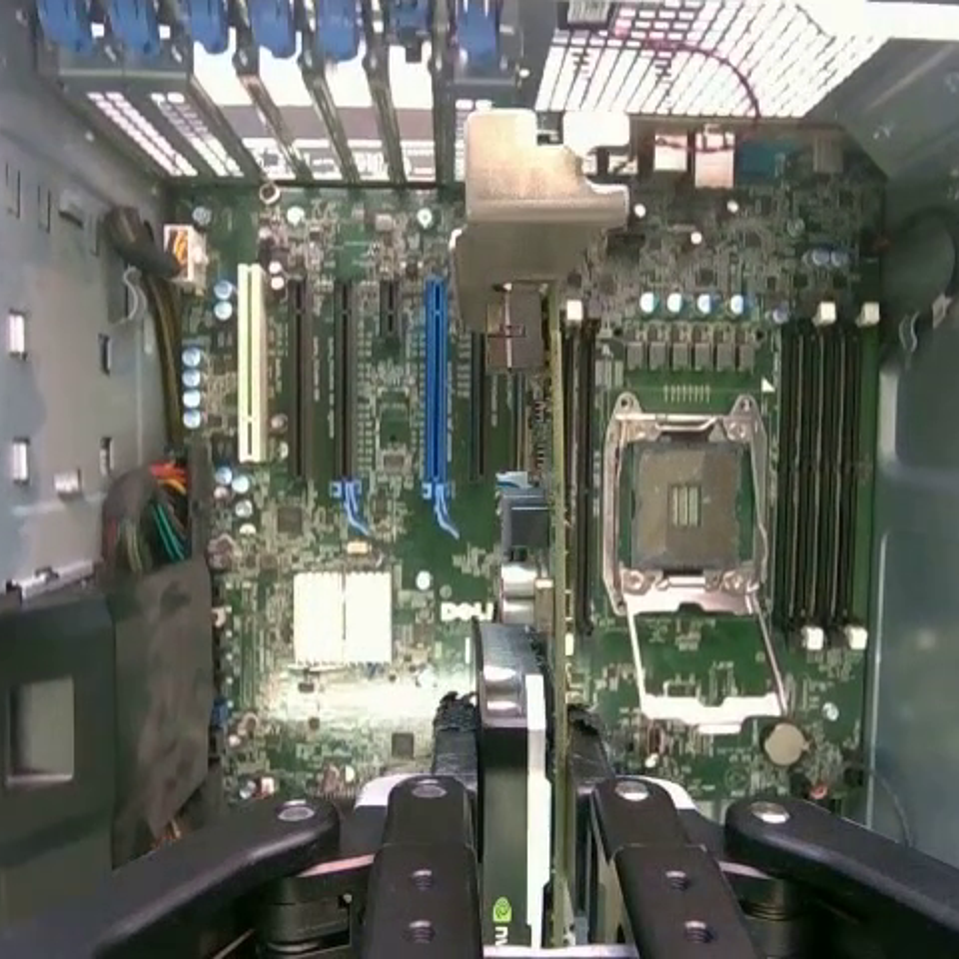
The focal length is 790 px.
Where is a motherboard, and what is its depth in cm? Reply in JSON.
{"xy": [366, 430], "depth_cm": 36.0}
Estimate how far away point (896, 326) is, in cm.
35.2
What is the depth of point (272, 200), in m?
0.351
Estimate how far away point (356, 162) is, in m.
0.326
